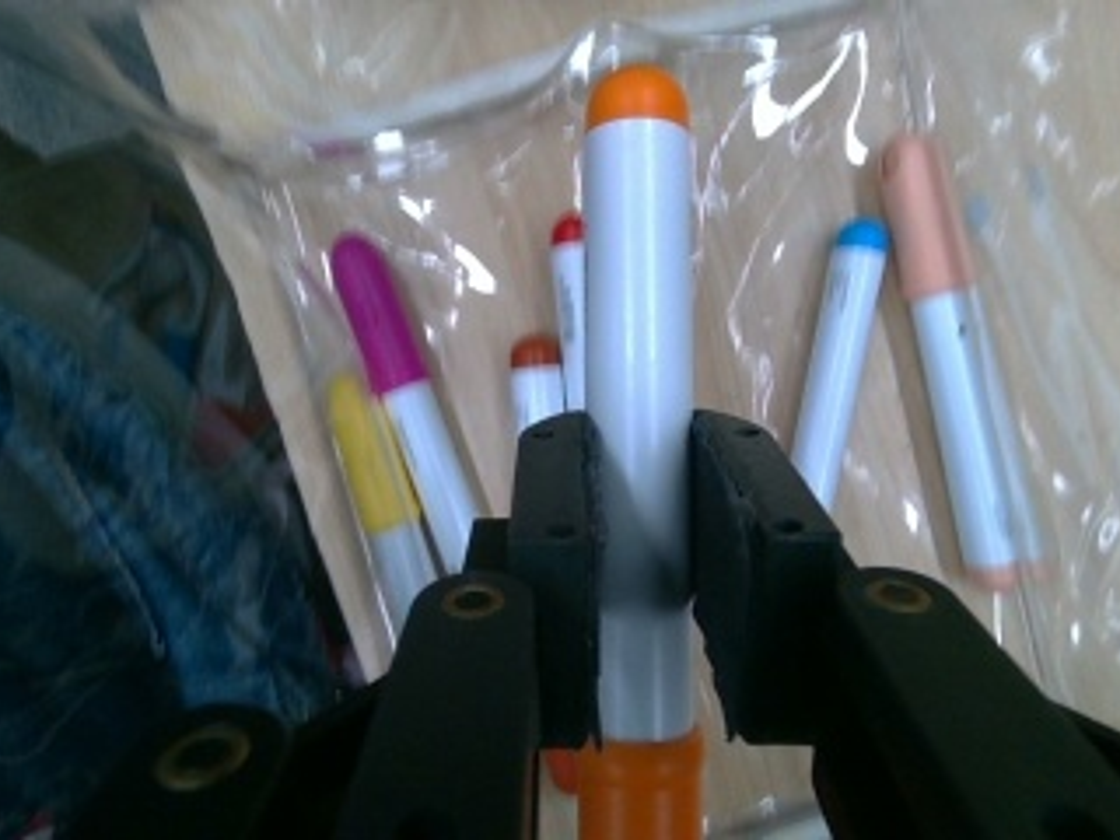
Operator: What is the depth value of the peach-capped marker at <974, 428>, in centimetres? Just the number.
Robot: 21.7
Operator: Estimate the actual length of the peach-capped marker at <974, 428>. Report lengths in centimetres. Just the number.
Robot: 13.3
Operator: Is the peach-capped marker at <974, 428>'s width bigger than 0.8 cm?
Robot: yes
Operator: How far away from the viewer does the blue-capped marker at <859, 253> sit, in centimetres? Just the number.
Robot: 21.4
Operator: Distance of the pink-capped marker at <400, 386> from the lens, in centimetres? Just the number.
Robot: 21.5
Operator: What distance separates the pink-capped marker at <400, 386> from the blue-capped marker at <859, 253>, in centimetres? Just the number.
Robot: 13.5
